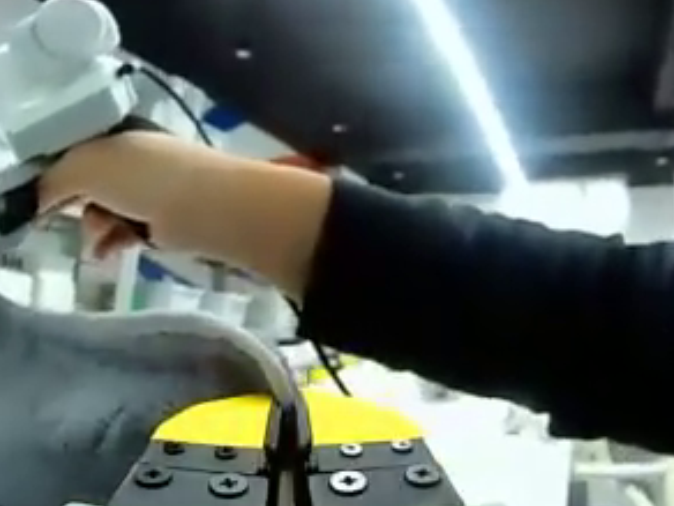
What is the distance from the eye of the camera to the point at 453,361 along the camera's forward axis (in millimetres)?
253

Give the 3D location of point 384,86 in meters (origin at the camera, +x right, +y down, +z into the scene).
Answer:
(0.410, -1.352, 3.852)

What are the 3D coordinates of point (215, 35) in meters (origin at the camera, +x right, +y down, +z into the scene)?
(-0.854, -1.544, 3.172)

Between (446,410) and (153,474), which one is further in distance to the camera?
(446,410)

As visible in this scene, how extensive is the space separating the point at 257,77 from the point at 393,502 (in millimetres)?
4085

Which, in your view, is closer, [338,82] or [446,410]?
[446,410]

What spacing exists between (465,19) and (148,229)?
3.083m

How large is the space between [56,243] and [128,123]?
310.5cm

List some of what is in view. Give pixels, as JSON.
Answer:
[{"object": "black sleeve", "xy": [617, 326]}, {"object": "grey towel", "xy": [75, 396]}]

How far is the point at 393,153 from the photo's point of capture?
533.5cm

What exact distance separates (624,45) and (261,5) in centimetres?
253.1

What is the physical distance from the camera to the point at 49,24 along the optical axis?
0.632ft

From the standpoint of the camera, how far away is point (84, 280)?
3.047 metres

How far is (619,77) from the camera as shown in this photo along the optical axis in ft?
10.431

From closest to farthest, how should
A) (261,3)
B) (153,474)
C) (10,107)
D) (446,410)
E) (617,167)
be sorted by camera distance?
(153,474) → (10,107) → (446,410) → (261,3) → (617,167)

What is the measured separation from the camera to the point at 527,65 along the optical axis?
3280 mm

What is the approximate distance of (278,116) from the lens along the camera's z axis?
4595mm

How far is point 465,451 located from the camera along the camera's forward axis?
71.3 centimetres
